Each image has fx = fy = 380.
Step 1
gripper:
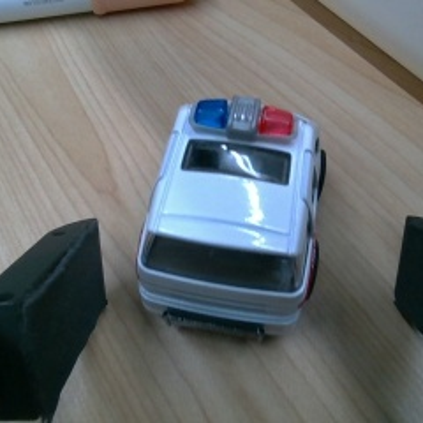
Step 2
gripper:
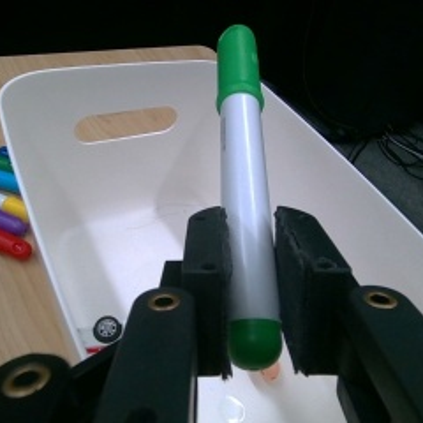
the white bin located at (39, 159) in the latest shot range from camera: 10.6 in
